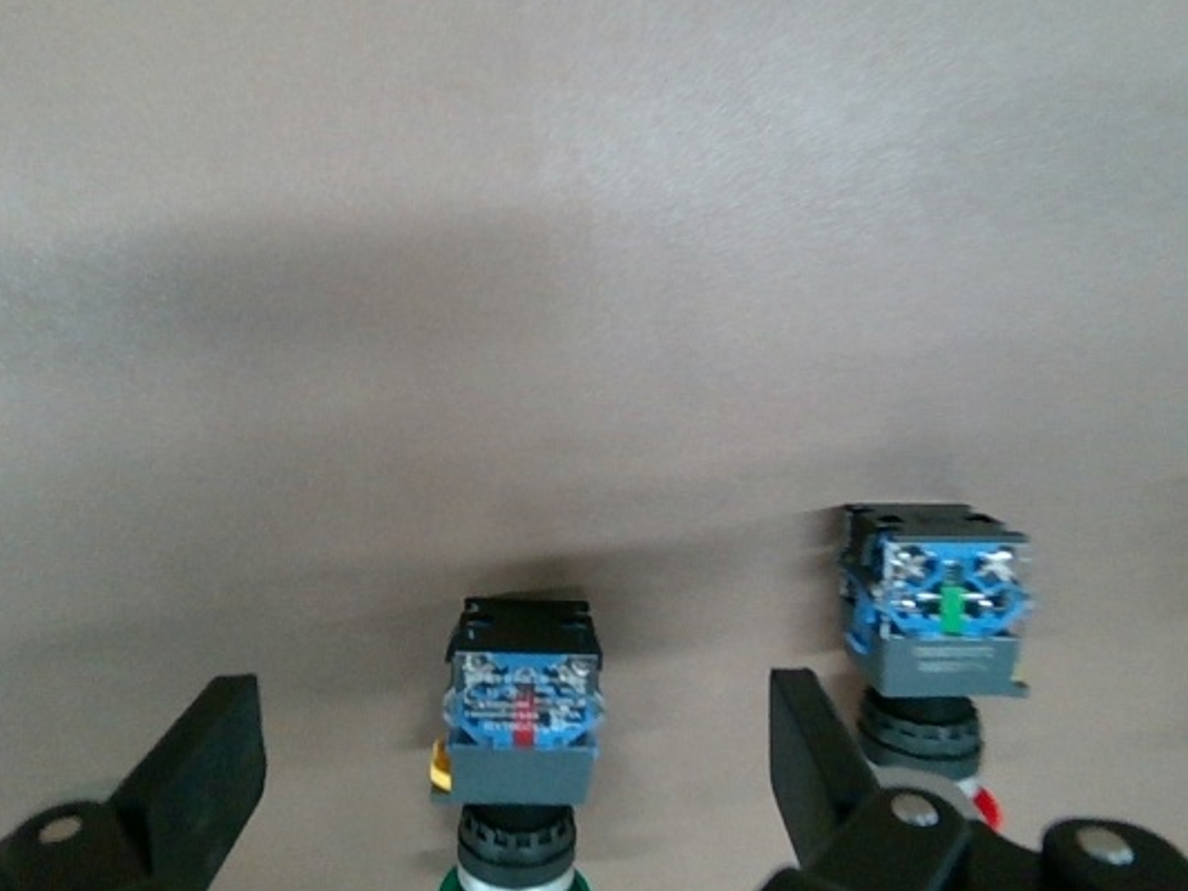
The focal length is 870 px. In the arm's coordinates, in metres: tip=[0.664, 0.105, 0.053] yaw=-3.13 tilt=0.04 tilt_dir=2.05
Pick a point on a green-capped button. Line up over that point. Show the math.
Green-capped button: pixel (519, 691)
Where the gripper would land: (523, 572)
Error right in the picture ~ 0.000 m
Error up in the picture ~ -0.017 m
Picture right, in the arm's axes = (cos(yaw), sin(yaw)) = (cos(-3.13), sin(-3.13)) = (-1.000, -0.012)
Picture up, in the arm's axes = (-sin(yaw), cos(yaw)) = (0.012, -1.000)
Move = error right * picture right + error up * picture up = 0.000 * (-1.000, -0.012) + (-0.017) * (0.012, -1.000) = (0.000, 0.017) m
Goal = tip + move = (0.664, 0.105) + (0.000, 0.017) = (0.664, 0.122) m
Distance to move = sqrt(0.000**2 + 0.017**2) = 0.017 m
Lined up before the move (within 0.02 m)? 0.017 < 0.02, so yes
